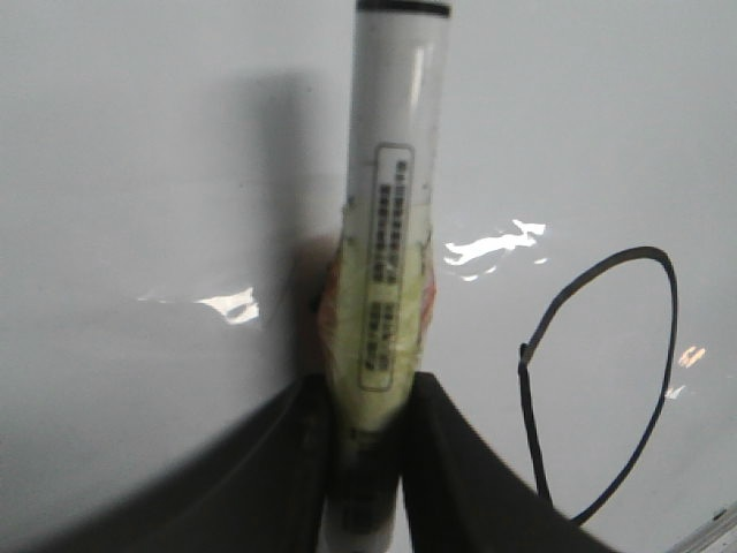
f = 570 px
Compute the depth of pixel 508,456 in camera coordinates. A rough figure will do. Around 6 inches.
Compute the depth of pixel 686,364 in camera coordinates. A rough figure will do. Around 8 inches.
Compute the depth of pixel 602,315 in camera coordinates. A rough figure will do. Around 7 inches.
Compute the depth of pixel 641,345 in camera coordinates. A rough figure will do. Around 7 inches.
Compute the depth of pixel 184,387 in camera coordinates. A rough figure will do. Around 4 inches.
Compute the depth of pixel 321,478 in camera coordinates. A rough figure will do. Around 4 inches.
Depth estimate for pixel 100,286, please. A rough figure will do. Around 4 inches.
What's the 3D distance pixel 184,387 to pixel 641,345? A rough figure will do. Around 6 inches.
